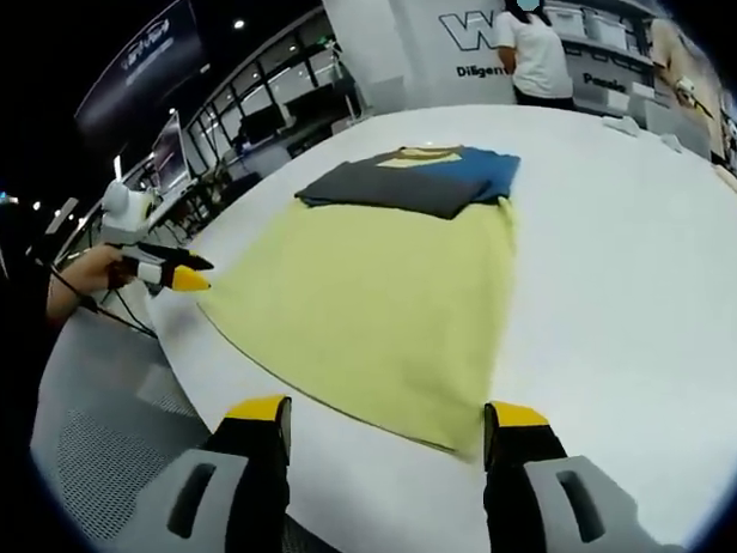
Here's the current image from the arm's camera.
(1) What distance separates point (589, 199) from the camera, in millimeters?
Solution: 203 millimeters
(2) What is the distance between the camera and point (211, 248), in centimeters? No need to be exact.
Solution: 44 centimeters
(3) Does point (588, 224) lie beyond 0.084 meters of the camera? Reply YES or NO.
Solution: YES
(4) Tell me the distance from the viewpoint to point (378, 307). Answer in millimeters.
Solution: 190 millimeters
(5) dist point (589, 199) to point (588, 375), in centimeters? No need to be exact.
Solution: 23 centimeters
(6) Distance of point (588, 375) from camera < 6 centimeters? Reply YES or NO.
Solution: NO
